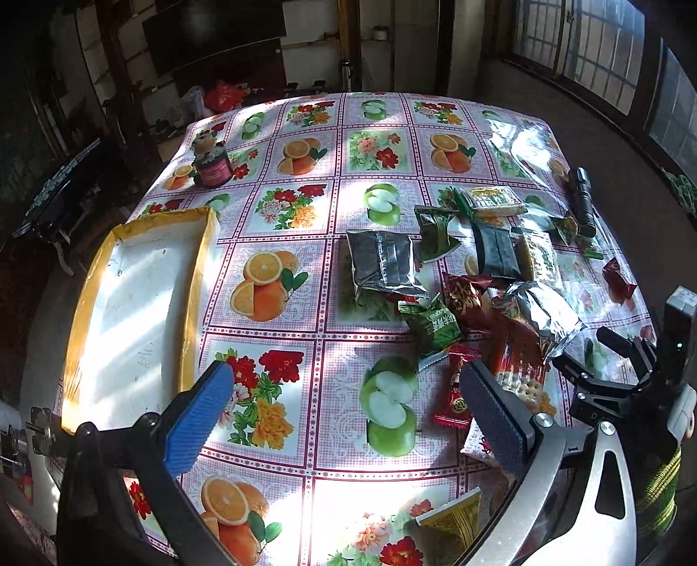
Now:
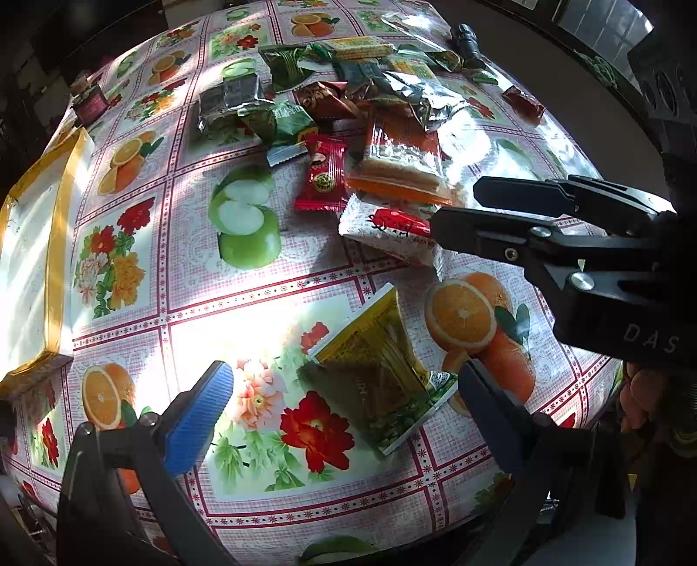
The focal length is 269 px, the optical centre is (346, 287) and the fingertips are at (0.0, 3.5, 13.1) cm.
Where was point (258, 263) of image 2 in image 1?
[395, 453]
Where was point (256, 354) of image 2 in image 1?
[378, 511]
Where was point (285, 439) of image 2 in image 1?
[381, 559]
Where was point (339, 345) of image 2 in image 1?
[436, 519]
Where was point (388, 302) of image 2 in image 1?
[474, 500]
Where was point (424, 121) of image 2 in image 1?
[544, 352]
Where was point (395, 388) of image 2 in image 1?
[461, 547]
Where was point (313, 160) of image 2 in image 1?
[455, 380]
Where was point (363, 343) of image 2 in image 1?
[452, 521]
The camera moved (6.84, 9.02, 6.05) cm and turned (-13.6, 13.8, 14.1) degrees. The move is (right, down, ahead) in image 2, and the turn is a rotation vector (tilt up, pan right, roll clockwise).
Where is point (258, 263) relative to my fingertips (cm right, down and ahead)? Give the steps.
Match in image 1: (395, 453)
Lens distortion: too large to triangulate
Depth ≈ 15.0 cm
Right of the camera ≈ -5.1 cm
Down from the camera ≈ -1.4 cm
Offset = (right, down, depth) − fingertips = (-5.1, -1.4, 15.0) − (0.0, 3.5, 13.1) = (-5.1, -4.9, 1.9) cm
Would the fingertips close on that exact spot? no
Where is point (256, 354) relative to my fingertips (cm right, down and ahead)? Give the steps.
Match in image 1: (378, 511)
Lens distortion: too large to triangulate
Depth ≈ 13.3 cm
Right of the camera ≈ -4.7 cm
Down from the camera ≈ 3.6 cm
Offset = (right, down, depth) − fingertips = (-4.7, 3.6, 13.3) − (0.0, 3.5, 13.1) = (-4.7, 0.1, 0.2) cm
Would the fingertips close on that exact spot? maybe
